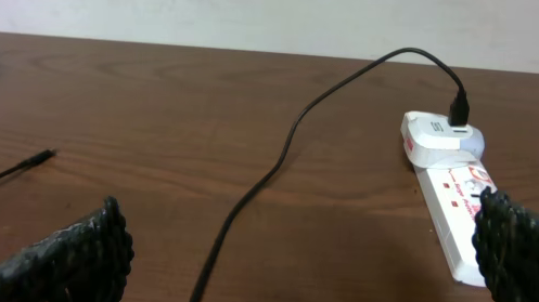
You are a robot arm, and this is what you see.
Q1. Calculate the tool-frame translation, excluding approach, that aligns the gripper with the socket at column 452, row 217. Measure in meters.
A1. right by 0.128, down by 0.130

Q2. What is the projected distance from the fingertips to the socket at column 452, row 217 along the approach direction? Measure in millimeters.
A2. 152

